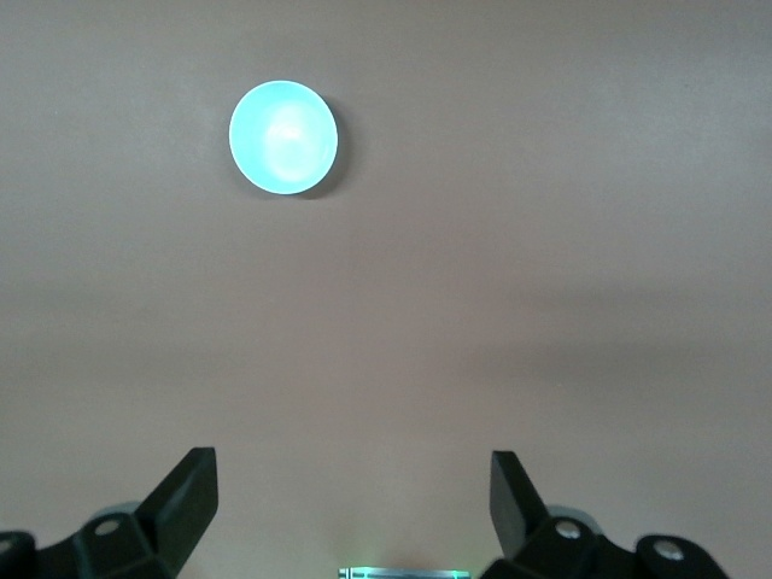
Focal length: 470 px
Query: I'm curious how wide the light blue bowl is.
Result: I'd put it at 4.7 inches.
